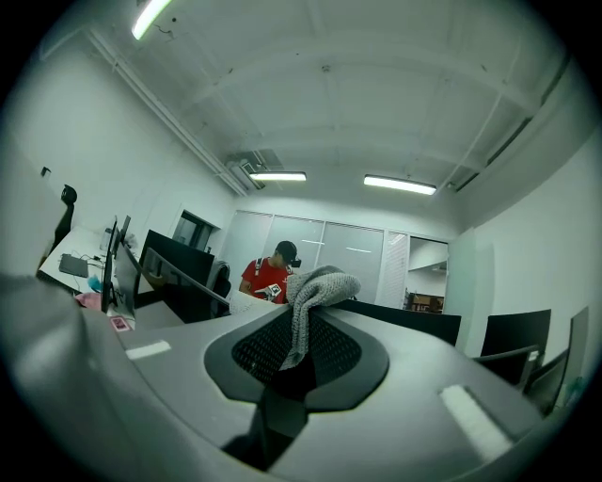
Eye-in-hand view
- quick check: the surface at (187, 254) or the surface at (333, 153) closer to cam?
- the surface at (187, 254)
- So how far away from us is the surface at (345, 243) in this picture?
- 2.56m
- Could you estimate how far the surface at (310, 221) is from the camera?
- 2.86m
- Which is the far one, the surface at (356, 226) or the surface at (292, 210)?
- the surface at (292, 210)
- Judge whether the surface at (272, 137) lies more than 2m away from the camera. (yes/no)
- yes
